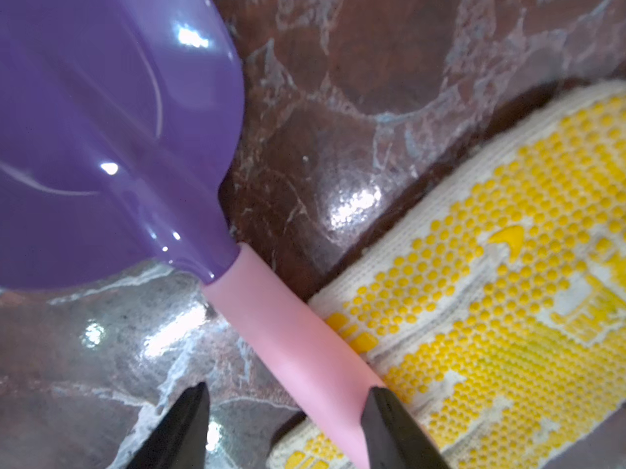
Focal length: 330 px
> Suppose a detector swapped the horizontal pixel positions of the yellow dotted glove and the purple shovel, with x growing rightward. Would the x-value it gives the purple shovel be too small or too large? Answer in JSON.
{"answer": "too large"}
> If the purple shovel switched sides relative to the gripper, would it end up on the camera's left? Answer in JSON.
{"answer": "no"}
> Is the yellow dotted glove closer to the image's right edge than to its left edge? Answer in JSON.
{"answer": "yes"}
